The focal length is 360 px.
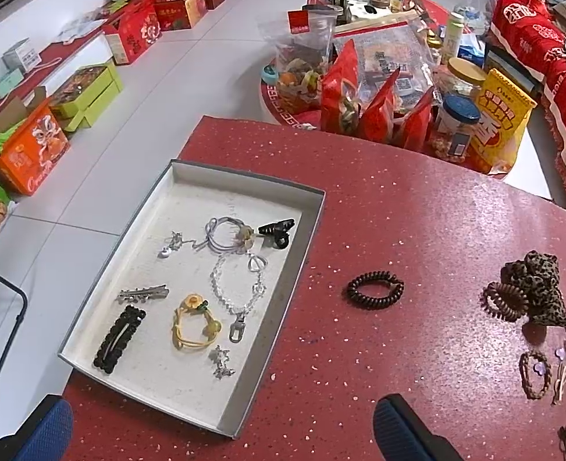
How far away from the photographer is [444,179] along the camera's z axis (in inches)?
19.42

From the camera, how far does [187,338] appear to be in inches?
13.84

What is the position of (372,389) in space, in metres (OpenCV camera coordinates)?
(0.095, 0.153, 0.326)

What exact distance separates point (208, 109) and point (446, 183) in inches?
49.96

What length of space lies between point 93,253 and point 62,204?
1.097 ft

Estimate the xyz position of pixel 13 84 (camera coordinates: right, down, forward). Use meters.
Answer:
(-1.264, -0.812, 1.299)

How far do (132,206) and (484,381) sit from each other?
1.19 meters

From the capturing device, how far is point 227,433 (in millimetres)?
297

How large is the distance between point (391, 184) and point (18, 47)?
1888mm

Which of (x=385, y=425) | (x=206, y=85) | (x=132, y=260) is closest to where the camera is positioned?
(x=385, y=425)

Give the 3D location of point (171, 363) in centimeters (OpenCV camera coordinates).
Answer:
(-11.3, 13.5, 33.5)

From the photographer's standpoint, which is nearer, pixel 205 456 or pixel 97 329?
pixel 205 456

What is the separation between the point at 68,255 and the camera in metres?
1.08

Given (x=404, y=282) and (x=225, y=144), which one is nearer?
(x=404, y=282)

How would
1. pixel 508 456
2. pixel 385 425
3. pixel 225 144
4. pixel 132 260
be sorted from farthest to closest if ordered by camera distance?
pixel 225 144, pixel 132 260, pixel 508 456, pixel 385 425

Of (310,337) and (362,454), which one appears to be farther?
(310,337)

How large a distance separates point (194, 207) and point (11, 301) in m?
1.01

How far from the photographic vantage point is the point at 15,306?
0.96 m

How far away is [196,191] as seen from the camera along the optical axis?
1.541ft

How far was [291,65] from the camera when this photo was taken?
0.82m

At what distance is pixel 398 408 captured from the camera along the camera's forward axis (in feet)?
0.29

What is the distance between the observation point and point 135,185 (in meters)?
1.26

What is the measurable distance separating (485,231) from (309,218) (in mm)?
251
